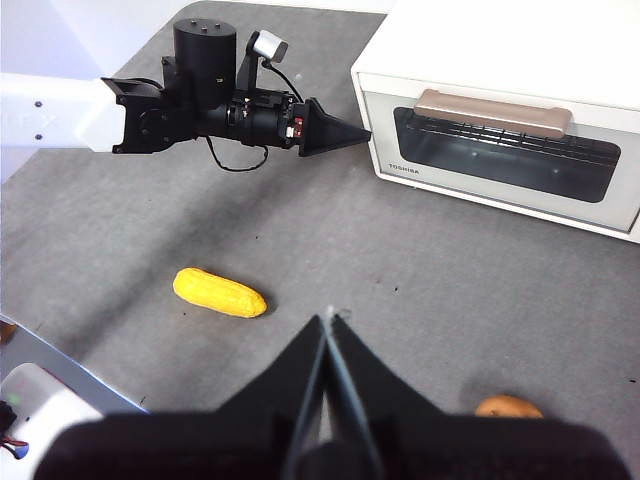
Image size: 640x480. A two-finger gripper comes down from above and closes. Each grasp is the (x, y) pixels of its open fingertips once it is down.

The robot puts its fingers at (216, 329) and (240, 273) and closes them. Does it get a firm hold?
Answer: Yes

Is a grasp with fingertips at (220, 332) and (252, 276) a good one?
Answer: Yes

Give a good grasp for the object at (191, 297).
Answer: [[212, 329], [239, 271]]

